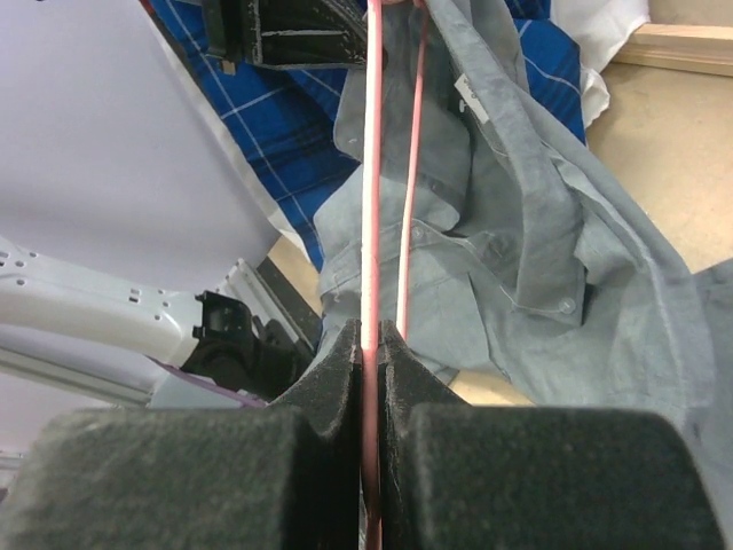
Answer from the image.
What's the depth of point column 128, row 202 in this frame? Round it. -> I'd estimate 66 cm.
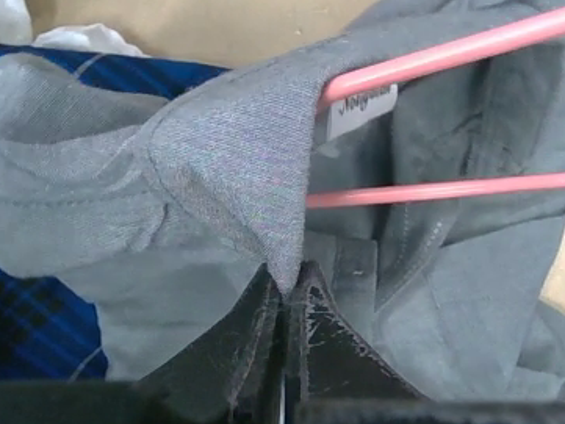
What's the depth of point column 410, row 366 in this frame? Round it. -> I'd estimate 32 cm.
